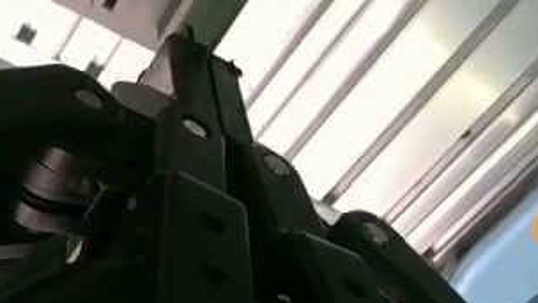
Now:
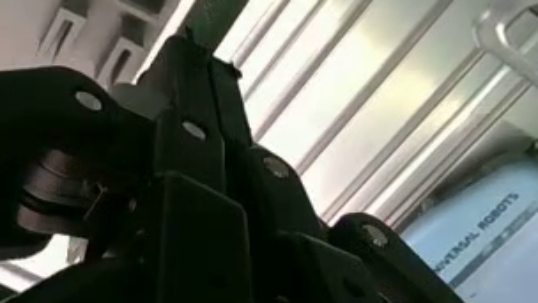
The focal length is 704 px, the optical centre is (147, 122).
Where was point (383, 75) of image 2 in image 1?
out of view
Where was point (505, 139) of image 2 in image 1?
out of view
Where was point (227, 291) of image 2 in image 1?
on the gripper
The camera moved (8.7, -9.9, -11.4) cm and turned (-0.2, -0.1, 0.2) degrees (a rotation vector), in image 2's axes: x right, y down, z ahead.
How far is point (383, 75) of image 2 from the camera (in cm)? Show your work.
Match in image 1: out of view, so can't triangulate
Depth ≈ 42.7 cm
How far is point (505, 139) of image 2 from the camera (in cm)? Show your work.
Match in image 1: out of view, so can't triangulate
Depth ≈ 44.7 cm
